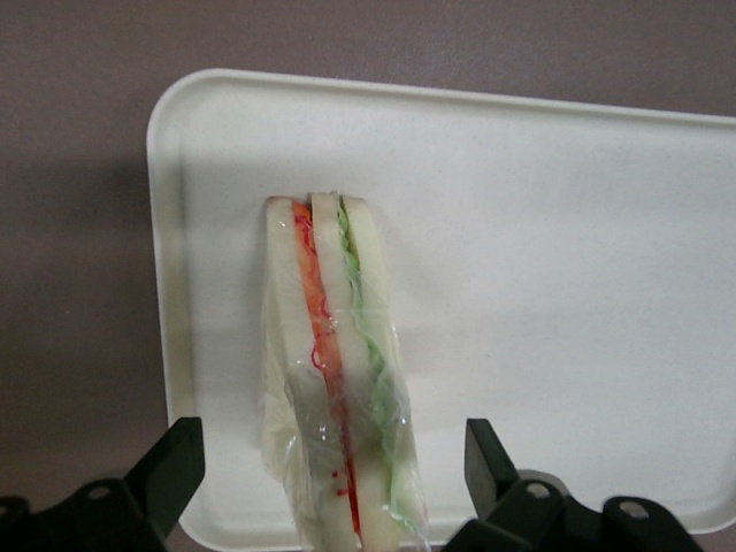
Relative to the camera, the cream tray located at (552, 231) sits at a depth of 24.0 centimetres.
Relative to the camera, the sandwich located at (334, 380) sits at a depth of 15.3 centimetres.
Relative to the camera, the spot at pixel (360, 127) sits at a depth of 21.2 centimetres.
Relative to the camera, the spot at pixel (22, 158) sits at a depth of 20.2 centimetres.
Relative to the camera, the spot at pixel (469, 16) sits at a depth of 20.4 centimetres.
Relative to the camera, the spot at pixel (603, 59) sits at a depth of 21.6 centimetres.
